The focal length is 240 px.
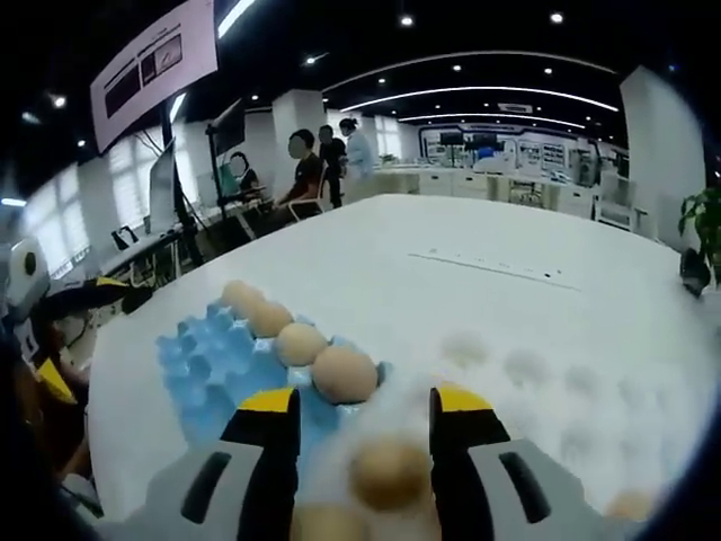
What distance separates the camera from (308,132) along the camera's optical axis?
6.068ft

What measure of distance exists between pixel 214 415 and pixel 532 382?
0.254 meters

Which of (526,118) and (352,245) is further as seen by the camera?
(526,118)

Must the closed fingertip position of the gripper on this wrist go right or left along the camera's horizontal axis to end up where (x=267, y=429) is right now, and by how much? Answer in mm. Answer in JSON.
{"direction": "left", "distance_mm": 45}

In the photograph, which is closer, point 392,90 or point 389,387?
point 389,387

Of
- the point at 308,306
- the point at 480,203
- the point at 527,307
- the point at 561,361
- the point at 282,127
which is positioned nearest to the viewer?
the point at 561,361

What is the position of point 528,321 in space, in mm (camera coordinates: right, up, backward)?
(181, -47, -214)

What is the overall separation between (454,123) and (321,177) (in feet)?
16.691

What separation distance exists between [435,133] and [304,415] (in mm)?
6804

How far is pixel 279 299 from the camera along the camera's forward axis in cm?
32.3

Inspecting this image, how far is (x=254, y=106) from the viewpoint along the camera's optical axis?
136.51 inches

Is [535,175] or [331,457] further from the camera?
[535,175]

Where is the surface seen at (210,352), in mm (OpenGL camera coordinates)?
(-141, -67, -177)

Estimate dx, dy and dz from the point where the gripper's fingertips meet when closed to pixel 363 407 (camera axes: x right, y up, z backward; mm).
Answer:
(-12, -23, -3)

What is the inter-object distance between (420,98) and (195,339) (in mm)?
6332

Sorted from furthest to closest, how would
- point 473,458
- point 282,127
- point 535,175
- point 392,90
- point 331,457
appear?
point 392,90, point 282,127, point 535,175, point 331,457, point 473,458

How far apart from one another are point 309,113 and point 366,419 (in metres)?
4.739

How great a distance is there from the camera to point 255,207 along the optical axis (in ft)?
6.659

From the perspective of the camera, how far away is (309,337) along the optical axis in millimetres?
168

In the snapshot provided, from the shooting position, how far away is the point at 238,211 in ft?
5.966

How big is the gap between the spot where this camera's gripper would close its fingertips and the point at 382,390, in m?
0.024

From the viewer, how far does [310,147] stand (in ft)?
6.247

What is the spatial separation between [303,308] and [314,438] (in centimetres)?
20.0

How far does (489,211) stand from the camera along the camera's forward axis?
0.629m

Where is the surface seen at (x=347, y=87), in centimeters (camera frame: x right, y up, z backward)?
(-35.4, 403.1, -378.6)

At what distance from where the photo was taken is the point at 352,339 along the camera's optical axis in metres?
0.235

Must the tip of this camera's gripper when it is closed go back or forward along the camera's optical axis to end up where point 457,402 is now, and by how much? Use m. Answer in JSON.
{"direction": "back", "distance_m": 0.042}
